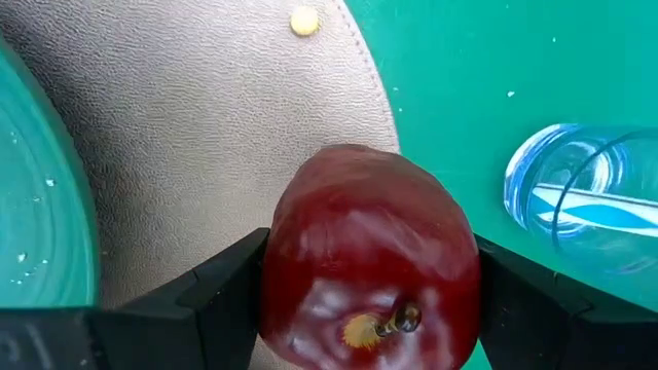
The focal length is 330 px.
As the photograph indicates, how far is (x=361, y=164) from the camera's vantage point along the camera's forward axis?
0.307 ft

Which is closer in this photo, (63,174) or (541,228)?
(63,174)

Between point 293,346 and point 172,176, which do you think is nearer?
point 293,346

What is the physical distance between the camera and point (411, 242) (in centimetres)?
7.4

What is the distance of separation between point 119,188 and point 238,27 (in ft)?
0.290

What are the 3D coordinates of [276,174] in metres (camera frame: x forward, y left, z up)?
(0.152, 0.026, 0.006)

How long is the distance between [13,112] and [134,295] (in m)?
0.095

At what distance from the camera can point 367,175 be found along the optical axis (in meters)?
0.087

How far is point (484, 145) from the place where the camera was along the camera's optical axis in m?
0.155

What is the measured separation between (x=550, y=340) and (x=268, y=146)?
0.391ft

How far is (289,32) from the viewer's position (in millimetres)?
135

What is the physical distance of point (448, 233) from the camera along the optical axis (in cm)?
7.8

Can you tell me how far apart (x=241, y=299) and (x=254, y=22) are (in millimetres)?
107

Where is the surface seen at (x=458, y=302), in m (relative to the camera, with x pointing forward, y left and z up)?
(0.076, -0.028, -0.026)

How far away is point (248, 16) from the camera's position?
5.20 inches

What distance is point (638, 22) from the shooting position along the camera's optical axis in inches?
5.68

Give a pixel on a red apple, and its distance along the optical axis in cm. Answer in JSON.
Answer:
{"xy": [371, 268], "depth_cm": 7.3}

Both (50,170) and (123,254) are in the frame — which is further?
(123,254)
